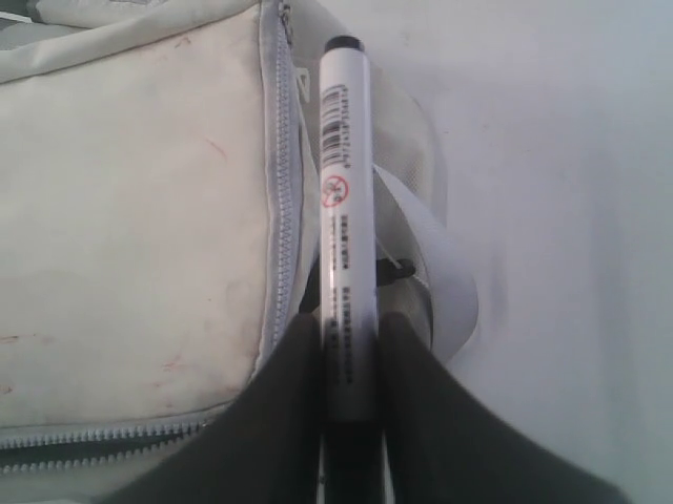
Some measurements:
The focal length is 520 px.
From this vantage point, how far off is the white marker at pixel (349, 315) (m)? 0.107
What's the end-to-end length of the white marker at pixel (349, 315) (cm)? 9.0
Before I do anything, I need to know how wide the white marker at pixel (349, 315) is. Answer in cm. 1.1
